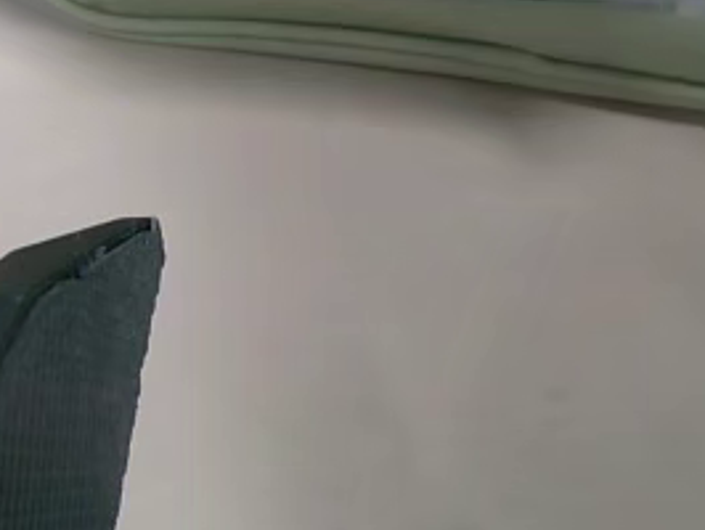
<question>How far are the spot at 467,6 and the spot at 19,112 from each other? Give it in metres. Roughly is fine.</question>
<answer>About 0.11 metres.</answer>
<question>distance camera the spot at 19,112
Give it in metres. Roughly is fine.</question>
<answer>About 0.25 metres from the camera.</answer>
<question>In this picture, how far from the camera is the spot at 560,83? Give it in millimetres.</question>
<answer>Roughly 229 millimetres.</answer>
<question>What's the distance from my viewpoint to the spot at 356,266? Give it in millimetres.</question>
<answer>206 millimetres or so.</answer>
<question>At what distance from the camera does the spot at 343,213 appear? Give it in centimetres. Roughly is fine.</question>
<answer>That's 22 centimetres.</answer>
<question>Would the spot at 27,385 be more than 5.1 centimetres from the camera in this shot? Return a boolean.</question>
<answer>true</answer>
